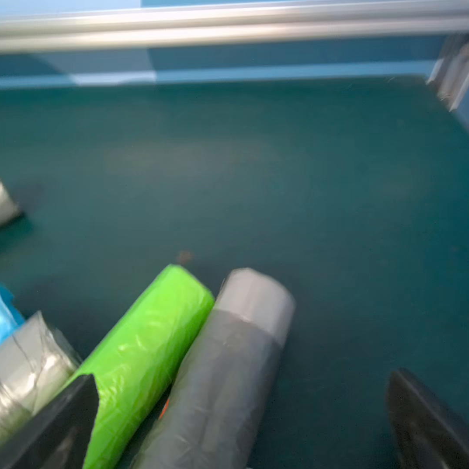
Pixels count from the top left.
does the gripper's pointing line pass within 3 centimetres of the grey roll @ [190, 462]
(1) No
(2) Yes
(1)
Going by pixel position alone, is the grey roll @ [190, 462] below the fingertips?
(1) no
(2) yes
(2)
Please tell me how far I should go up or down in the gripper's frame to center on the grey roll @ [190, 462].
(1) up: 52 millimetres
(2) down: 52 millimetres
(2)
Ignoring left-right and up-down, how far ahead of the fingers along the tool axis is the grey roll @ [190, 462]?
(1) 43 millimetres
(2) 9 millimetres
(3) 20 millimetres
(2)
